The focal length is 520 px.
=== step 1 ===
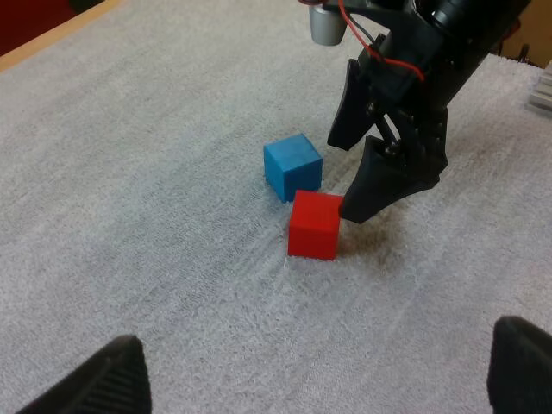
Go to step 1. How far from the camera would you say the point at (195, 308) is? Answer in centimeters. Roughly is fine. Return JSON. {"estimate_cm": 39}
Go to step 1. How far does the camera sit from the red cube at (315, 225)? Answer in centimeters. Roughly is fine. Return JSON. {"estimate_cm": 41}
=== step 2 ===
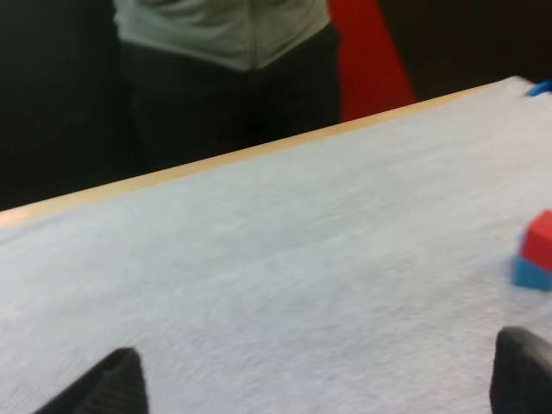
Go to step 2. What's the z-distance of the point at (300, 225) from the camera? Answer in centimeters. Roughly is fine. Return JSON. {"estimate_cm": 52}
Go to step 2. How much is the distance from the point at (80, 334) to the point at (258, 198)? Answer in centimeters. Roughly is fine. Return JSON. {"estimate_cm": 22}
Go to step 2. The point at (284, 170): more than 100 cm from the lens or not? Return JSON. {"estimate": false}
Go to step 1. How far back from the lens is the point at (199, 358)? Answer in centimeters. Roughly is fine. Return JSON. {"estimate_cm": 37}
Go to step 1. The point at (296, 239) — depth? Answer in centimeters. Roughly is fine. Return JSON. {"estimate_cm": 42}
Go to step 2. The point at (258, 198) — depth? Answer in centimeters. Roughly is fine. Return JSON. {"estimate_cm": 57}
